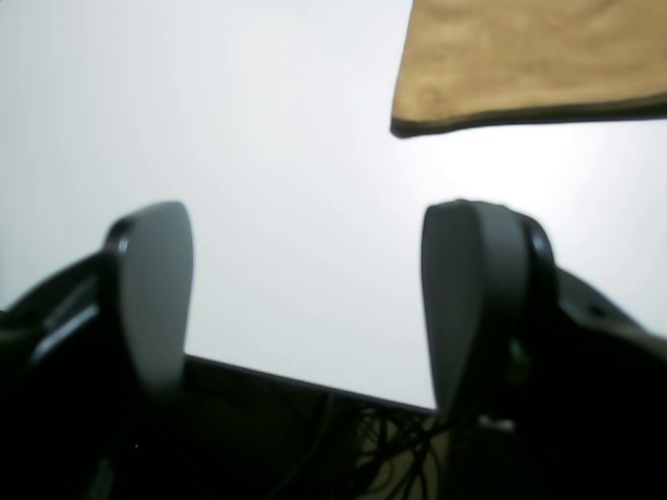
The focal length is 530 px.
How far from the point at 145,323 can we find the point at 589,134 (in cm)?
17.2

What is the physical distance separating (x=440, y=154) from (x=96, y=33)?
0.204m

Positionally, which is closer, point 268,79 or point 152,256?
point 152,256

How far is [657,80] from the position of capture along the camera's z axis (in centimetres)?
19.4

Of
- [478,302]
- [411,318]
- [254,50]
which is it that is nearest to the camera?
[478,302]

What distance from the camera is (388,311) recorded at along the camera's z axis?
0.181 metres

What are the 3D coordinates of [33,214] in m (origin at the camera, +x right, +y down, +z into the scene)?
(-0.138, -0.016, 0.238)

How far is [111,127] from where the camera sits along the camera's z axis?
0.251 meters

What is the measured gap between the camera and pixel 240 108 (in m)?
0.237

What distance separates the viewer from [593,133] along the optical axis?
0.194m

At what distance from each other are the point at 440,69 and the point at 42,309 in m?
0.186

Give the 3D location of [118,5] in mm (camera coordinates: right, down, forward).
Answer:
(-118, -134, 290)

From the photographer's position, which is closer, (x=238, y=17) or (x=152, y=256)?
(x=152, y=256)

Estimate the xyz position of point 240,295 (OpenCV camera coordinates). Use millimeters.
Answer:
(-35, 17, 197)

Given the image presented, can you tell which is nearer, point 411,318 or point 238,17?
point 411,318

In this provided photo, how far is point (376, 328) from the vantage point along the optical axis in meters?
0.180

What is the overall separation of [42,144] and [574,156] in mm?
240

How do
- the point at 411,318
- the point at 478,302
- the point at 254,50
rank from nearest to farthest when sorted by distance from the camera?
the point at 478,302, the point at 411,318, the point at 254,50

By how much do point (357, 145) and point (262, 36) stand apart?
0.084 meters

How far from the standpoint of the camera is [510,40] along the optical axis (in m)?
0.218

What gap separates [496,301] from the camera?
7.9cm

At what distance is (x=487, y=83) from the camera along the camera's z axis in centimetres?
21.1

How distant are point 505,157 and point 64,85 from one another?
0.222 meters
